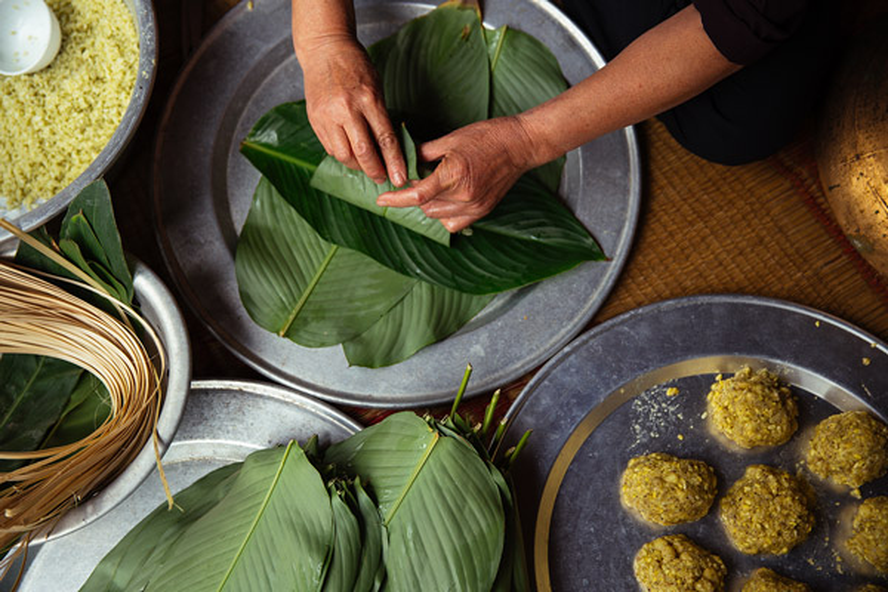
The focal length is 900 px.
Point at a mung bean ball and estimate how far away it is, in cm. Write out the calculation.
Location: (668, 489)
Opposite edges: (620, 484), (715, 493)
Size in the image = sqrt((715 - 620)**2 + (493 - 484)**2) = 95 px
True size ~ 8.9 cm
Depth = focal length * true size / size in the image = 900 * 8.9 / 95 = 84.3 cm
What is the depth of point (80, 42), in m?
0.879
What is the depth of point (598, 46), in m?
0.923
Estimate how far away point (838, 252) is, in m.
0.931
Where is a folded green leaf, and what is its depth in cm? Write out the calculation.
Location: (407, 247)
Opposite edges: (241, 150), (600, 259)
Size in the image = sqrt((600 - 241)**2 + (259 - 150)**2) = 375 px
True size ~ 35.5 cm
Depth = focal length * true size / size in the image = 900 * 35.5 / 375 = 85.2 cm
